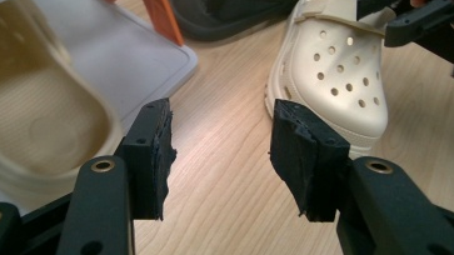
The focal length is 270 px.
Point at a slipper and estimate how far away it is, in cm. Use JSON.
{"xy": [324, 76], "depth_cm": 25.4}
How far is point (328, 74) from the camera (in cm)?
25.5
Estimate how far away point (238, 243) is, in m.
0.21
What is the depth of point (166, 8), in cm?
28.9
